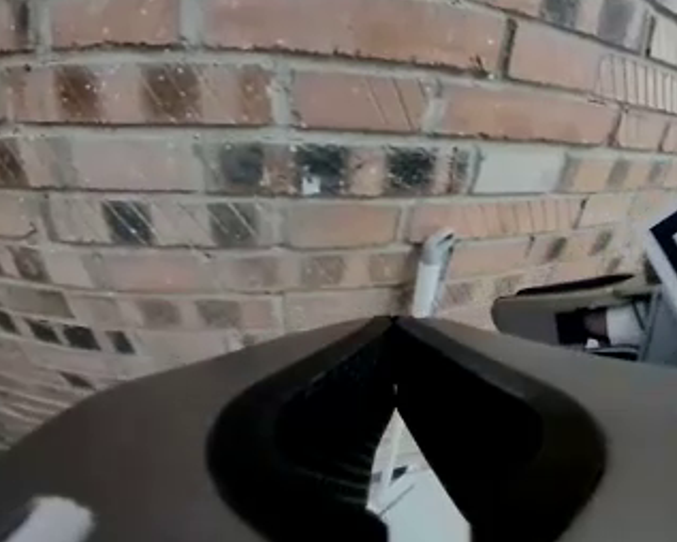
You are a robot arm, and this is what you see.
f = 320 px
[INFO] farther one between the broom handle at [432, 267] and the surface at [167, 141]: the broom handle at [432, 267]
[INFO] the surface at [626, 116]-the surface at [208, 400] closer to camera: the surface at [208, 400]
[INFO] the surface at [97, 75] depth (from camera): 18.7 centimetres
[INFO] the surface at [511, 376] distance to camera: 7.1 centimetres
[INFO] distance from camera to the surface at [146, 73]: 19.1 centimetres
